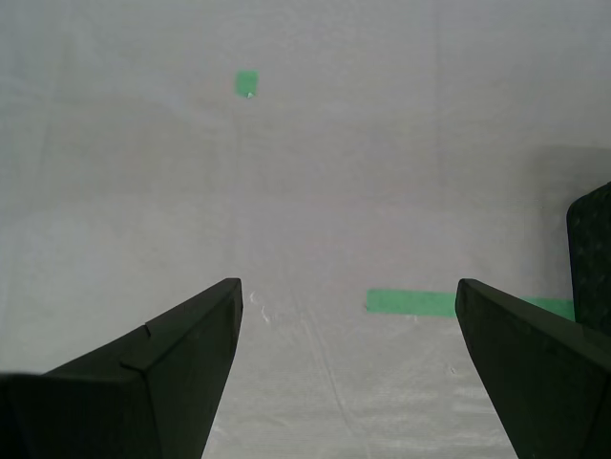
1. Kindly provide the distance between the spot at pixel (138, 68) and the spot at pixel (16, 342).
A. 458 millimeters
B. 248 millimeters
B. 248 millimeters
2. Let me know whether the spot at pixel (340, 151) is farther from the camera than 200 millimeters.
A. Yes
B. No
A. Yes
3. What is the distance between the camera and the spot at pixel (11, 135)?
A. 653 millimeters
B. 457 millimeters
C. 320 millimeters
C. 320 millimeters
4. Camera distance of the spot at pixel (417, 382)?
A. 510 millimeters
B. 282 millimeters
B. 282 millimeters
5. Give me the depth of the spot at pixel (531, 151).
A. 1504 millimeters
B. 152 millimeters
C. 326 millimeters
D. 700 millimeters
C. 326 millimeters
